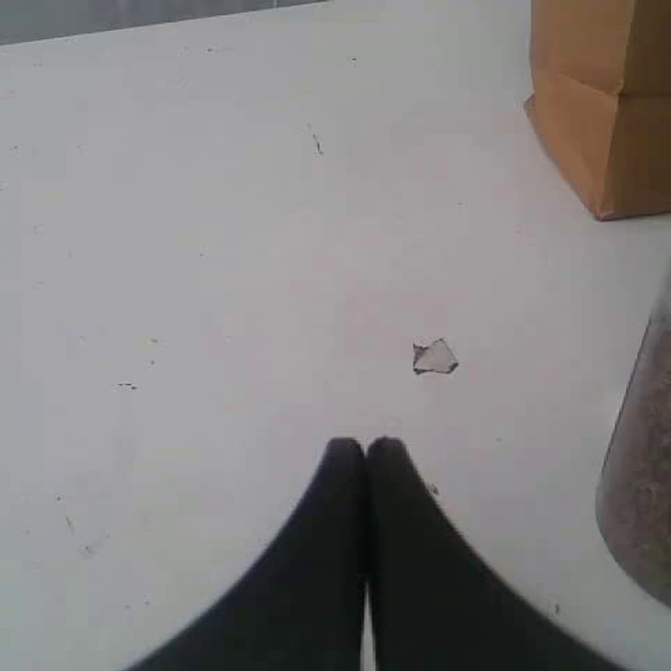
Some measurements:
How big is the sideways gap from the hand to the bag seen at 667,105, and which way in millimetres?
151 millimeters right.
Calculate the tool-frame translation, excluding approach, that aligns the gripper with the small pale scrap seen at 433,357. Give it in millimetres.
The gripper should go 34 millimeters right and 60 millimeters down.
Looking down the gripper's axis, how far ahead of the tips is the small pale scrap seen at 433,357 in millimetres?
That'd be 183 millimeters.
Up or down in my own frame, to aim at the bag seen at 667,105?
Up from the camera's view.
